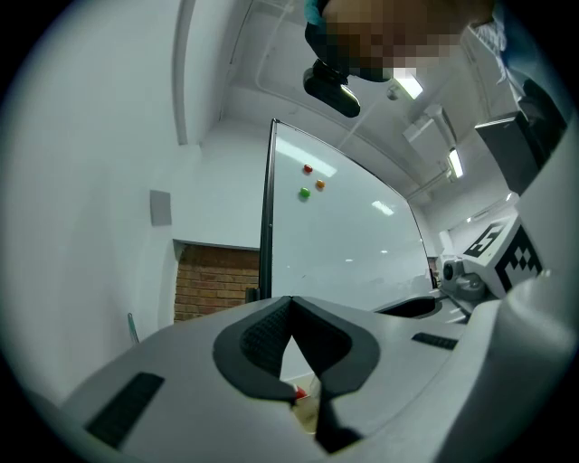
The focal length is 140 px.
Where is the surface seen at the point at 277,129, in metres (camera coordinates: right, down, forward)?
(-0.047, -0.356, 0.407)

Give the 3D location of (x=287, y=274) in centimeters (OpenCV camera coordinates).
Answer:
(-0.7, 7.6, 23.7)

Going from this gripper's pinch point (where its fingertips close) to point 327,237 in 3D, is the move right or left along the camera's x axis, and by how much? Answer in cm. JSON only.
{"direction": "right", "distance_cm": 8.0}

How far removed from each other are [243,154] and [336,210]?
129.0 cm

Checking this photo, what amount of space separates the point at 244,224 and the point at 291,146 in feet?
2.42

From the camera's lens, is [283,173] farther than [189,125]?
No

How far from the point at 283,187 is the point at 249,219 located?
0.79 metres

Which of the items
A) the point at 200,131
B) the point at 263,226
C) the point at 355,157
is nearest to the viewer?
the point at 263,226

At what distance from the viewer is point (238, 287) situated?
0.92m

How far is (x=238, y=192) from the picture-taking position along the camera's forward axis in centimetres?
107.4

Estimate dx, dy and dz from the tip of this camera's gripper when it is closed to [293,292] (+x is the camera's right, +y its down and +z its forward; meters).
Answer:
(-0.003, 0.053, 0.119)

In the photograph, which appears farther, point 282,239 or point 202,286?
point 202,286

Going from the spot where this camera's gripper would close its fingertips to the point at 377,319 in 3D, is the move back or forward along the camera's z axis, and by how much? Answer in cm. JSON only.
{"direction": "back", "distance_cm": 5.6}

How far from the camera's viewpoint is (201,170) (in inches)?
38.73

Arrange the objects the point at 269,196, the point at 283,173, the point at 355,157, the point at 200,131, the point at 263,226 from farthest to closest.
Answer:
1. the point at 355,157
2. the point at 200,131
3. the point at 283,173
4. the point at 269,196
5. the point at 263,226

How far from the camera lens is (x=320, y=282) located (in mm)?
263

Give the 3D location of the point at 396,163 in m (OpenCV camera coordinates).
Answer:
(2.092, -1.369, 2.139)

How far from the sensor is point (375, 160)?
6.913ft

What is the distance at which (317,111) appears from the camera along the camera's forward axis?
142.1 cm

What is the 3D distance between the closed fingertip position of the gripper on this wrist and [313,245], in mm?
186

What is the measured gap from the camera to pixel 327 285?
0.883 feet

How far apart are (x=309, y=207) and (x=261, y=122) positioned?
1906 mm

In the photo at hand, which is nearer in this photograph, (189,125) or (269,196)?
(269,196)

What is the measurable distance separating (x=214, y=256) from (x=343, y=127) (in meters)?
2.24

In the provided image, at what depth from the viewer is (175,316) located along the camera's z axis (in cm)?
66.0

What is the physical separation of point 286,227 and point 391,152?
2.97 meters

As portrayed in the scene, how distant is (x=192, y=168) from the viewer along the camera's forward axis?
33.86 inches
